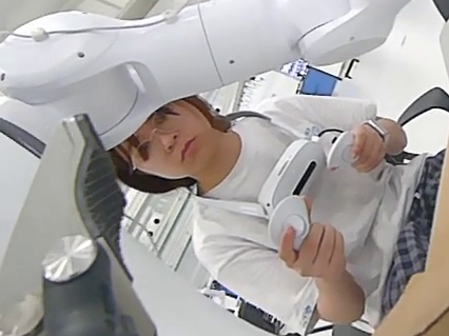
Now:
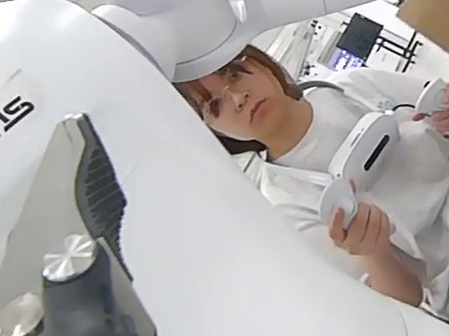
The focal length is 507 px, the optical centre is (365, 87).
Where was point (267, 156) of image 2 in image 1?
[198, 190]
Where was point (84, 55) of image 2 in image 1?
out of view
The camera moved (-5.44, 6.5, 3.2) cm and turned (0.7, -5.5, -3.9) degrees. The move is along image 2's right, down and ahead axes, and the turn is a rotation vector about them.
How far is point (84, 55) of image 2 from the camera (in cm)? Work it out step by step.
In image 1: out of view, so can't triangulate
Depth ≈ 33.7 cm
